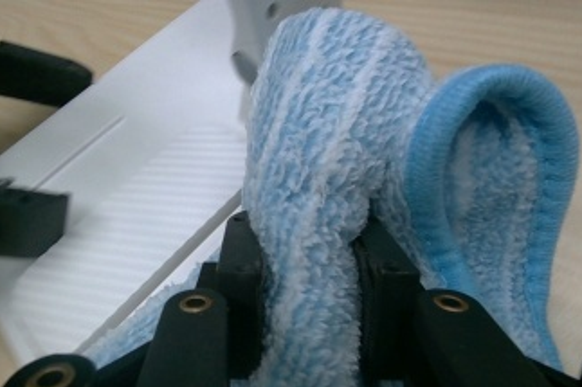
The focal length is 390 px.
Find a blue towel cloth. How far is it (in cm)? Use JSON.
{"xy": [444, 157], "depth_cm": 7.9}
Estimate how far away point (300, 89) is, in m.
0.081
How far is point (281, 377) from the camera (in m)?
0.073
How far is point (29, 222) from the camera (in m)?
0.111
